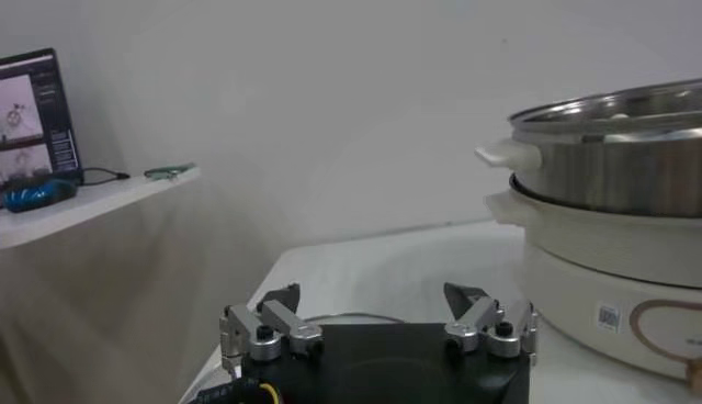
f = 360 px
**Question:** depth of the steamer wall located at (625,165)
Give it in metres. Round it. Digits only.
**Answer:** 0.26

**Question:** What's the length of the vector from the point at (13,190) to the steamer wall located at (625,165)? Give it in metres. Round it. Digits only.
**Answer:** 0.67

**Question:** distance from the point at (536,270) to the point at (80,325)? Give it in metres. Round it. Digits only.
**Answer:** 1.03

